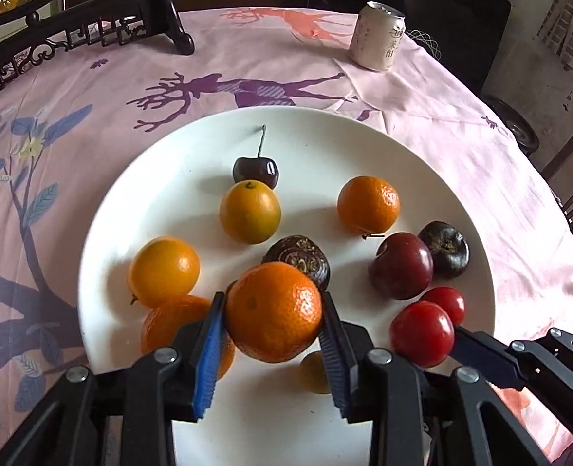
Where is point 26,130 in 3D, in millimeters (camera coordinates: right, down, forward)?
(-276, -108, 214)

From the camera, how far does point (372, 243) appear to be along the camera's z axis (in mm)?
200

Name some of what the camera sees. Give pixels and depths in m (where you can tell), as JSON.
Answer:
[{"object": "drink can", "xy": [378, 35], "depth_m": 0.308}, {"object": "black stand", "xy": [51, 46], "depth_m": 0.234}, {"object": "mandarin orange", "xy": [273, 299], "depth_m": 0.102}, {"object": "cherry", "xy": [255, 172]}, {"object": "white plate", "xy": [271, 445], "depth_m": 0.126}]

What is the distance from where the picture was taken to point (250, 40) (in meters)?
0.35

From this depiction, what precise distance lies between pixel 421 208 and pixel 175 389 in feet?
0.66

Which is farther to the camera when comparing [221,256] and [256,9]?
[256,9]

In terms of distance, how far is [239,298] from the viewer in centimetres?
10.6

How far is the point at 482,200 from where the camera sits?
0.816ft

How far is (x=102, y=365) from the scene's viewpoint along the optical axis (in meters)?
0.11

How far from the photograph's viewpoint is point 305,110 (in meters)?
0.22

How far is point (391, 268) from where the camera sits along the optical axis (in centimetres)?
16.1

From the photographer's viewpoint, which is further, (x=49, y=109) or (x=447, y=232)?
(x=49, y=109)

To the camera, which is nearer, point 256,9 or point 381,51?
point 381,51

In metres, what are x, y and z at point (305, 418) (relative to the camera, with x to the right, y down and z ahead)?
(0.011, 0.099, 0.137)

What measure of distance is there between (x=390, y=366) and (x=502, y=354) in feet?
0.25

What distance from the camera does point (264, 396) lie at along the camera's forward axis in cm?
14.2

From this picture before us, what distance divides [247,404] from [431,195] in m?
0.19

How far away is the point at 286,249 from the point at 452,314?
10.8 centimetres
